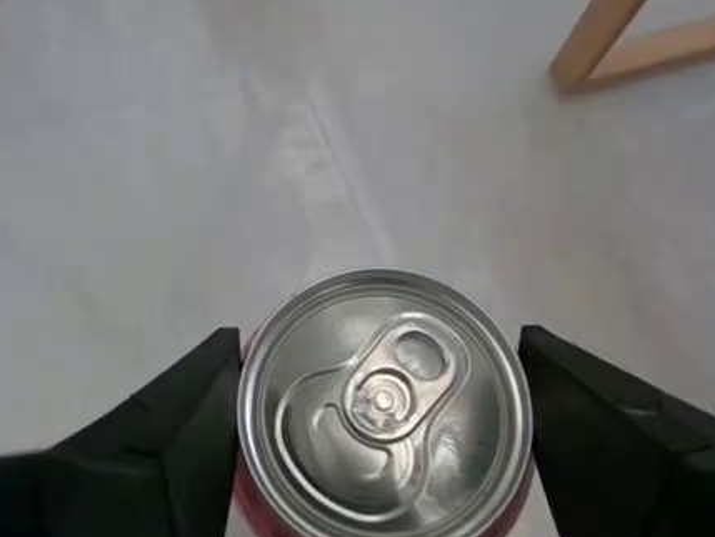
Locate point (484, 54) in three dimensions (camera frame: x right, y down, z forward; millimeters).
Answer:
(69, -117, 299)

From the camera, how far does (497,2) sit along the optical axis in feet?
1.03

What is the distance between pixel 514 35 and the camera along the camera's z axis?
0.30 meters

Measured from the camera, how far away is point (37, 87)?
10.36 inches

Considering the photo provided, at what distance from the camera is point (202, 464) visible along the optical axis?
0.08 metres

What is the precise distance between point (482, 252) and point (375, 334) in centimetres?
16.0

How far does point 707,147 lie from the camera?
0.29 metres

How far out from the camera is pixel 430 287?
0.11m

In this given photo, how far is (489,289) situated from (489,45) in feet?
0.47

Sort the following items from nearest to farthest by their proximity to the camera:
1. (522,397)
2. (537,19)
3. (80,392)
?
(522,397)
(80,392)
(537,19)

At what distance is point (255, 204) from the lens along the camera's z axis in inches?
9.95

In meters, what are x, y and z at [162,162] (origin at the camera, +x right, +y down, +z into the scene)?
(-0.094, -0.051, 0.256)

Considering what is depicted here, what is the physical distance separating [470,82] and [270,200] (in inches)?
4.98

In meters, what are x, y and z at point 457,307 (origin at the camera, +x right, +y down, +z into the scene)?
(0.020, 0.008, 0.110)

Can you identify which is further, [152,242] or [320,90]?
[320,90]

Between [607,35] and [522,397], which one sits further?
[607,35]

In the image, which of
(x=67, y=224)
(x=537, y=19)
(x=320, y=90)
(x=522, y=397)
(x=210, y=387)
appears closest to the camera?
(x=210, y=387)

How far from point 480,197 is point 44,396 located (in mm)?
213

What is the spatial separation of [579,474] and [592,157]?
233 mm

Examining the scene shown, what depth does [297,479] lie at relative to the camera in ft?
0.32

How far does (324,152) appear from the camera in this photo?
0.875ft

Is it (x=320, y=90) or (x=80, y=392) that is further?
(x=320, y=90)

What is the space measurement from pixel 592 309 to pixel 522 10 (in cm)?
17.7
